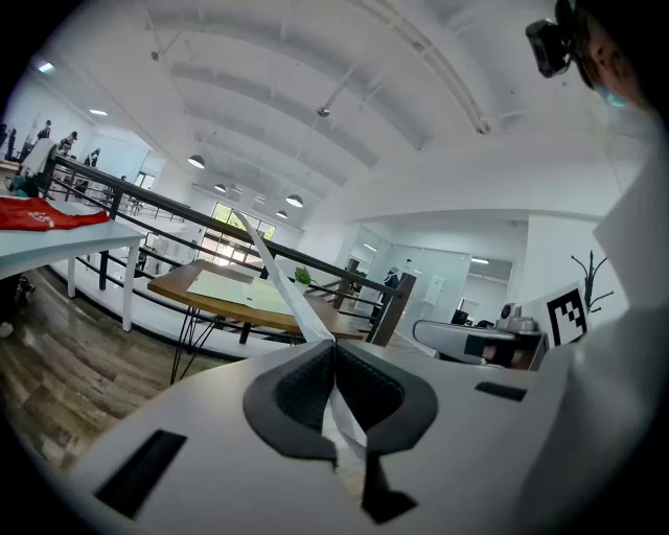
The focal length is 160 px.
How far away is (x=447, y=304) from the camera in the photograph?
2.935 m

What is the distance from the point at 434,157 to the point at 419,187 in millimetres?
628

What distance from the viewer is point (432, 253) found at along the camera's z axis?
3.667 metres

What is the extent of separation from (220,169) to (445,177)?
7.191 m

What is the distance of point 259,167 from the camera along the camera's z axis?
177.66 inches

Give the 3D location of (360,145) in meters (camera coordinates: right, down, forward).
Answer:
(0.623, -2.742, 3.086)

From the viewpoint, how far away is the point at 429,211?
6.579 ft

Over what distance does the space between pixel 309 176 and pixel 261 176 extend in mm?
1928

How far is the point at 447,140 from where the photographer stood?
180.8cm

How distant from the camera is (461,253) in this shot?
3.019 m

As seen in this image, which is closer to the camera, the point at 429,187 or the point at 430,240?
the point at 429,187

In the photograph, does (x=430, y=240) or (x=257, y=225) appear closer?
(x=430, y=240)

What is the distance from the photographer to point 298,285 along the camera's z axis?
108.8 cm

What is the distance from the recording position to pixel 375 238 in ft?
15.611

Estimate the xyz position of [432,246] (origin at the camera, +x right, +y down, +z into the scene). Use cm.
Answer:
(252.0, -49.0, 361.5)

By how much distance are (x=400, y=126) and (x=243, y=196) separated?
233.04 inches

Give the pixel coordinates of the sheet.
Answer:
(280, 283)
